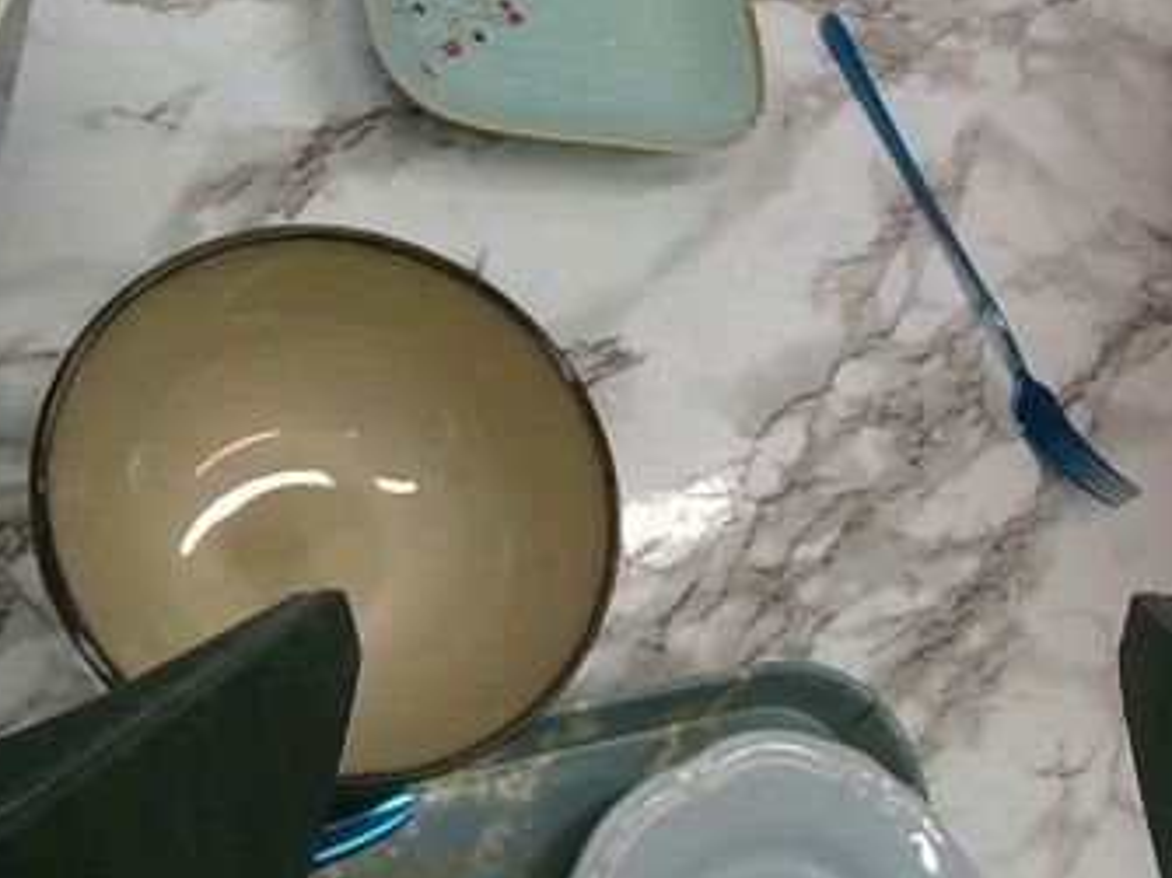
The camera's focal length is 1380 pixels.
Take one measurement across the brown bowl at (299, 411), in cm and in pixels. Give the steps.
True size ≈ 12.9 cm
Opposite edges: (57, 373), (602, 610)
Size in the image = sqrt((602 - 57)^2 + (610 - 373)^2) = 594 px
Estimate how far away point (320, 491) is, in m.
0.354
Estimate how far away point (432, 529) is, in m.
0.362
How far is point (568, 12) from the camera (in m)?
0.450
